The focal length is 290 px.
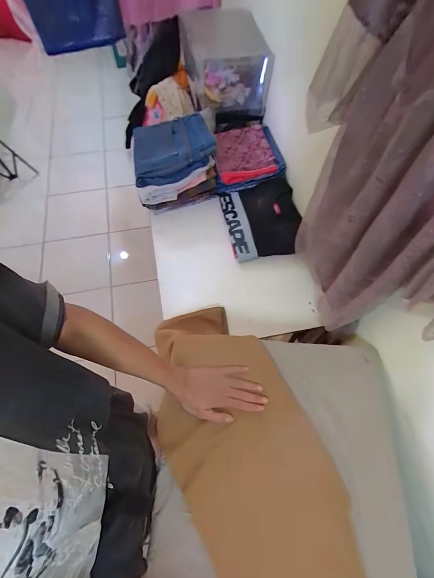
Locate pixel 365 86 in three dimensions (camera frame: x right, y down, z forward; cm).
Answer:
(25.9, -35.4, 50.1)

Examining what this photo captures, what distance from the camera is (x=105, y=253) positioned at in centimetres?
182.9

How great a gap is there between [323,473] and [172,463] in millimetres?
304

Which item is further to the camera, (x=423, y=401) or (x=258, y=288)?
(x=258, y=288)

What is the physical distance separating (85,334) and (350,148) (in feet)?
1.995

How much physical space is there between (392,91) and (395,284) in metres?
0.325

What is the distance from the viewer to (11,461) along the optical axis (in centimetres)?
25.3

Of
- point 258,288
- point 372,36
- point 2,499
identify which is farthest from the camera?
point 258,288

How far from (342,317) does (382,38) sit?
1.835ft

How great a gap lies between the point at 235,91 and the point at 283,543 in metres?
1.338

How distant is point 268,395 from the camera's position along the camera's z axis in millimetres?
638

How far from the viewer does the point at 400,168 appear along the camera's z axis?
0.475 metres

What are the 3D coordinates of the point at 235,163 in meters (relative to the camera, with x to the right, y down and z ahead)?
(0.069, -0.466, 1.069)

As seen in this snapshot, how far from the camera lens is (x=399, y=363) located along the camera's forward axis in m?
0.606

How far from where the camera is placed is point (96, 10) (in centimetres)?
127.4

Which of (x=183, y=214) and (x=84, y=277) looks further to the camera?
(x=84, y=277)

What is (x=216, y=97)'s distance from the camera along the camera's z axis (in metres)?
1.111

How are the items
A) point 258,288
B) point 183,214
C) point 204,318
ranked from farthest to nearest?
1. point 183,214
2. point 258,288
3. point 204,318

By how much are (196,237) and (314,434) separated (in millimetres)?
688

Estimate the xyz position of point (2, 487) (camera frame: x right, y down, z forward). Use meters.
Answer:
(-0.177, 0.164, 0.237)

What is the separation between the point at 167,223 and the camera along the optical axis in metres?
1.042

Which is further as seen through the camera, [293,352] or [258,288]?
[258,288]

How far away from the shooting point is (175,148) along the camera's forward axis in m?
0.932
